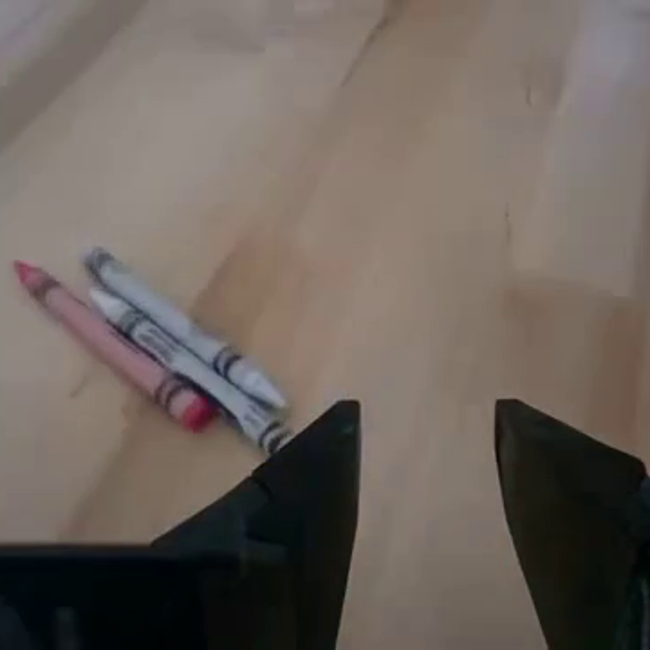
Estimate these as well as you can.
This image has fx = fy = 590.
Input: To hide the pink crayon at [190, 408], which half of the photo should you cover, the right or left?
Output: left
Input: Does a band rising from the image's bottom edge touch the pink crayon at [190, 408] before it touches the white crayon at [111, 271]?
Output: yes
